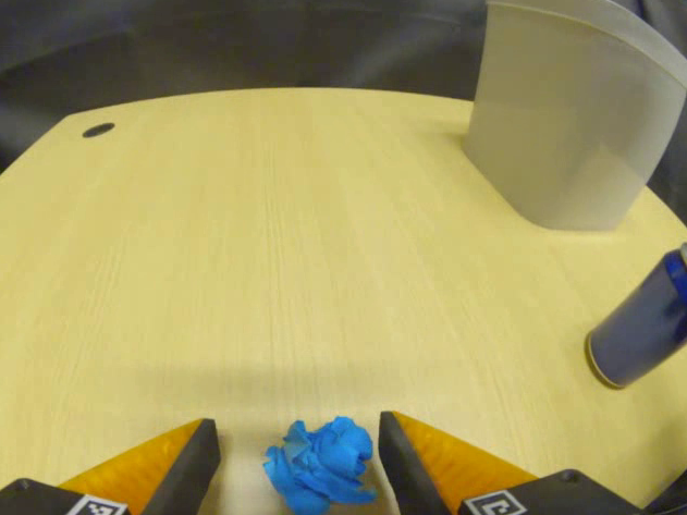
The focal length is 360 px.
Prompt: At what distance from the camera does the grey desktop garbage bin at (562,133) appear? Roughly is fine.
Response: approximately 295 mm

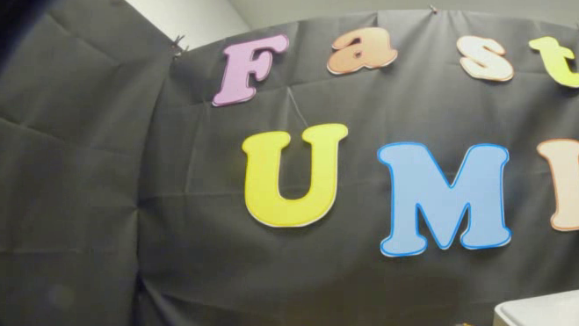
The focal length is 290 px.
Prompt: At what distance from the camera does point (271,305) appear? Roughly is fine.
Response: approximately 768 mm

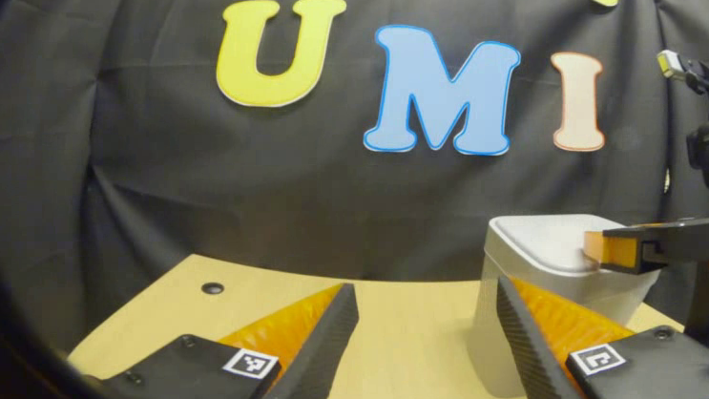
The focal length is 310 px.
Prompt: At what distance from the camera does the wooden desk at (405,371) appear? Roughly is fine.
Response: approximately 492 mm

